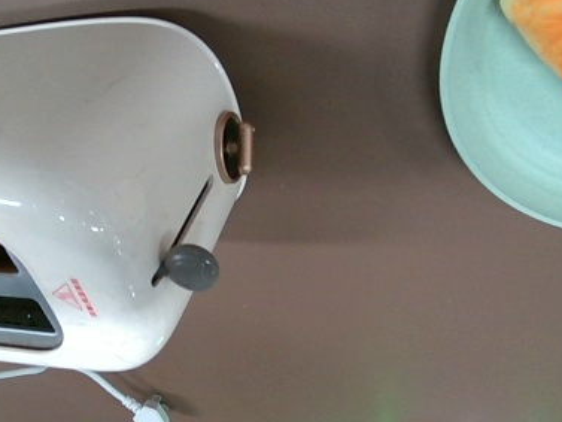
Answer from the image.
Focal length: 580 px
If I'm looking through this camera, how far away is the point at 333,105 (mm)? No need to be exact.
343
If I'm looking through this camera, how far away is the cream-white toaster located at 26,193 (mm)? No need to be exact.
214
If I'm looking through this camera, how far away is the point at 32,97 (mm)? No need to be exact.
257
